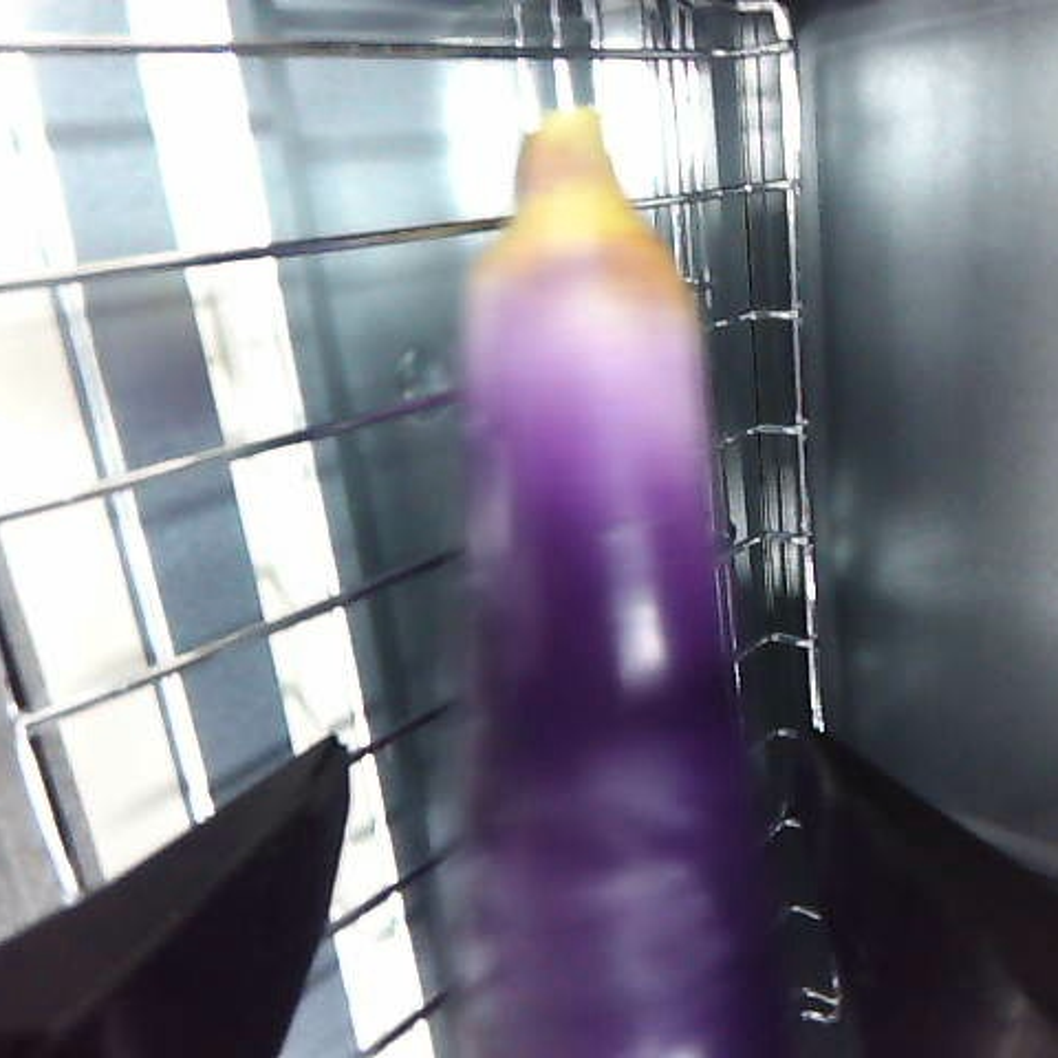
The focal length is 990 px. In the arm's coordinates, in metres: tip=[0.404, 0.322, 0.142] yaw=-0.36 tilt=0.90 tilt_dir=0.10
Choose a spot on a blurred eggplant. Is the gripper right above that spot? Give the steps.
Blurred eggplant: pixel (609, 662)
Going straight down, the gripper lands at: (160, 667)
Offset right in the picture ~ 0.016 m
Offset up in the picture ~ 0.010 m
Picture right, in the arm's axes = (cos(yaw), sin(yaw)) = (cos(-0.36), sin(-0.36)) = (0.936, -0.352)
Picture up, in the arm's axes = (-sin(yaw), cos(yaw)) = (0.352, 0.936)
Move = offset right * picture right + offset up * picture up = 0.016 * (0.936, -0.352) + 0.010 * (0.352, 0.936) = (0.018, 0.004) m
Target = tip + move = (0.404, 0.322) + (0.018, 0.004) = (0.422, 0.326) m
Length of the move = sqrt(0.018**2 + 0.004**2) = 0.018 m
Lined up (within 0.02 m)? 0.018 < 0.02, so yes
